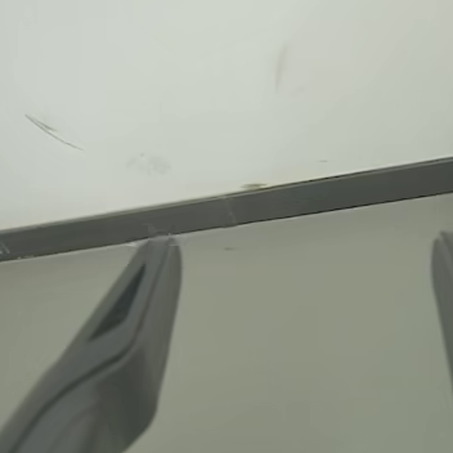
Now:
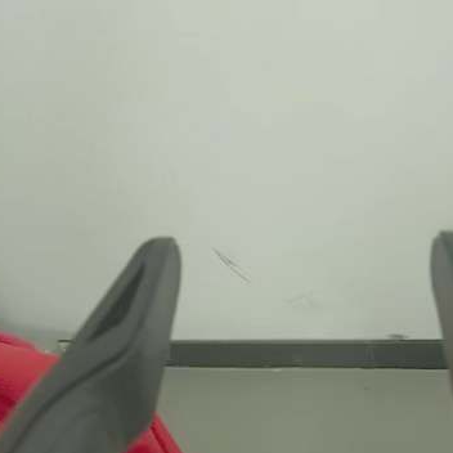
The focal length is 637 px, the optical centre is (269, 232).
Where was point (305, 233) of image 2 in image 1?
[126, 77]
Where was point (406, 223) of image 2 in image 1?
[239, 48]
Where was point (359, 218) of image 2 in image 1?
[184, 49]
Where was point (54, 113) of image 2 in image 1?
out of view
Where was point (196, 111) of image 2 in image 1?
out of view
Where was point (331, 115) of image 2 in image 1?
out of view
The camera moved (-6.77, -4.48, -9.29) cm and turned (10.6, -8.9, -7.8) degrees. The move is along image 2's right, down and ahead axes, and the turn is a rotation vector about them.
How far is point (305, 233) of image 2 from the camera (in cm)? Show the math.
In image 1: (126, 77)
Lens distortion: small
With the camera's turn undone = (126, 77) rotated by (-10.6, 8.9, 7.8) degrees = (243, 189)
Shift in x = 243 - 305 = -62 px
Pixels from centre = 243 - 269 = -26 px
Depth = (focal length × move right - pixels from centre × move ahead) / shift = (637 × (-6.77) - (-26) × (-9.29)) / (-62) = (-4312.49 - 241.54) / (-62) = -4554.03 / (-62) = 73.5 cm
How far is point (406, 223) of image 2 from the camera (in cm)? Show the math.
In image 1: (239, 48)
Lens distortion: small
With the camera's turn undone = (239, 48) rotated by (-10.6, 8.9, 7.8) degrees = (354, 174)
Shift in x = 354 - 406 = -52 px
Pixels from centre = 354 - 269 = 85 px
Depth = (focal length × move right - pixels from centre × move ahead) / shift = (637 × (-6.77) - 85 × (-9.29)) / (-52) = (-4312.49 - (-789.65)) / (-52) = -3522.84 / (-52) = 67.7 cm
